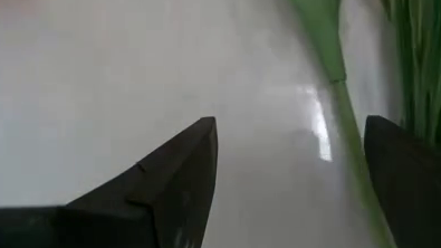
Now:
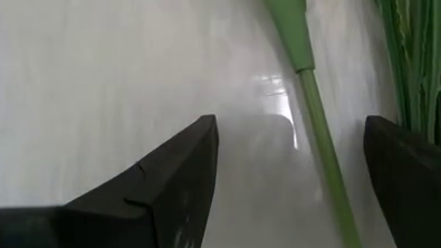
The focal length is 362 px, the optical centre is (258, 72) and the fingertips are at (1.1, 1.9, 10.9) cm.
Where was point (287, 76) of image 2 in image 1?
[323, 87]
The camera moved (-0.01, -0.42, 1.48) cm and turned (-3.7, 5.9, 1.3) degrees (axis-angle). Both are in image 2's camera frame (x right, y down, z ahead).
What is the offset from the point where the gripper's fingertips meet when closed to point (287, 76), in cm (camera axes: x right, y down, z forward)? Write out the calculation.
Match in image 1: (323, 87)
Lens distortion: small
Corrected for the turn = (323, 87) rotated by (3.7, -5.9, -1.3) degrees = (285, 63)
Disparity in y = 63 − 76 = -13 px
Pixels from centre = 63 − 72 = -9 px
Depth = (focal length × move down − pixels from centre × move ahead) / disparity = (362 × (-0.42) − (-9) × 1.48) / (-13) = (-152.04 − (-13.32)) / (-13) = -138.72 / (-13) = 10.7 cm
Right of the camera = (x − centre x) × depth / focal length = (287 − 258) × 10.7 / 362 = 0.9 cm
Down from the camera = (y − centre y) × depth / focal length = (76 − 72) × 10.7 / 362 = 0.1 cm
Offset = (right, down, depth) − fingertips = (0.9, 0.1, 10.7) − (1.1, 1.9, 10.9) = (-0.2, -1.8, -0.2) cm
If I closed now, would that point be between the fingertips? maybe
